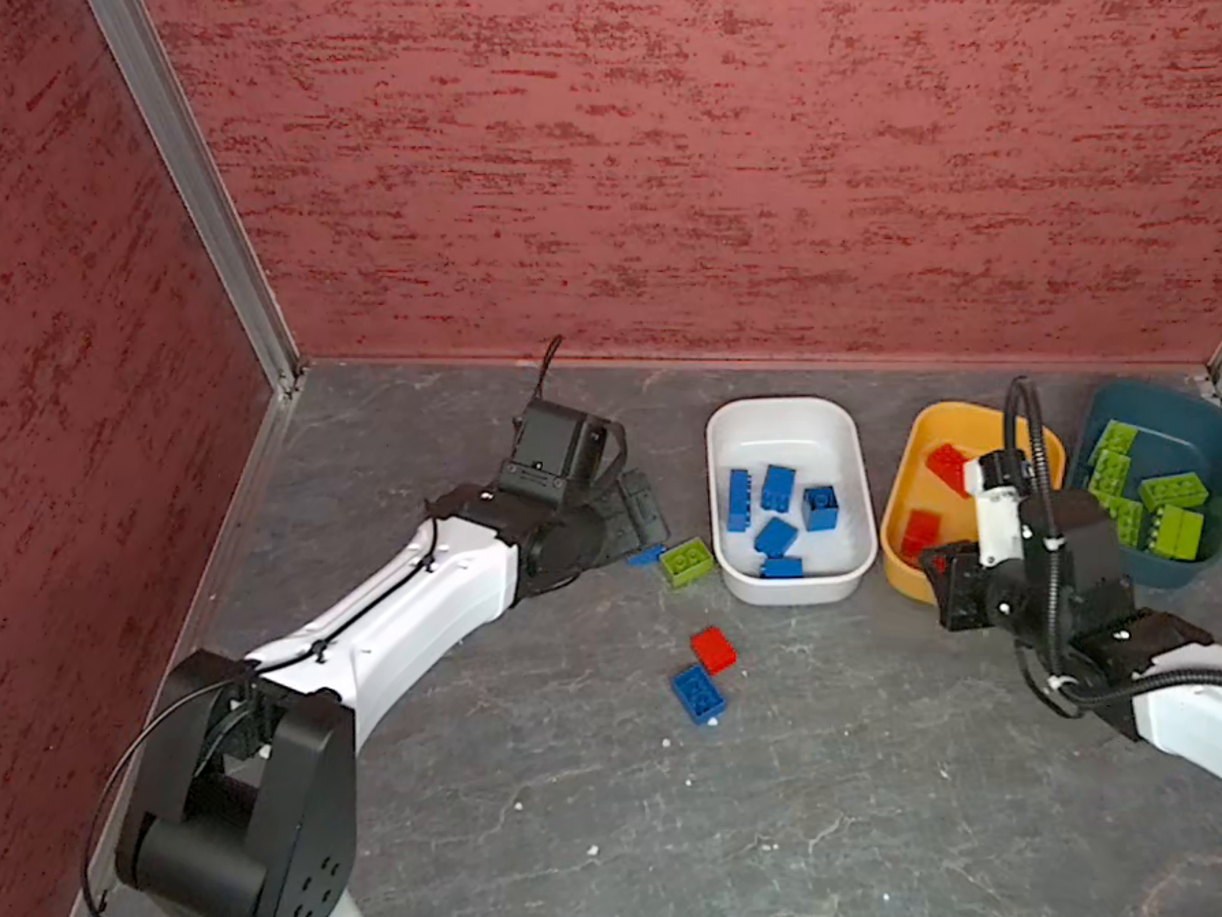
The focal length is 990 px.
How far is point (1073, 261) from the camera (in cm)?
114.9
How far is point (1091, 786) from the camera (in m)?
0.91
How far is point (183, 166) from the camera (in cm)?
102.5
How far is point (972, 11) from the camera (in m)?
0.91
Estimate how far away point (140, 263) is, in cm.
96.5
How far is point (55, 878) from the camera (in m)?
0.85
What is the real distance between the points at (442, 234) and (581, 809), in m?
0.64
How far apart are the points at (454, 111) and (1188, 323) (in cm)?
90.1
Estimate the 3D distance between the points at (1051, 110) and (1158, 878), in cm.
73.1
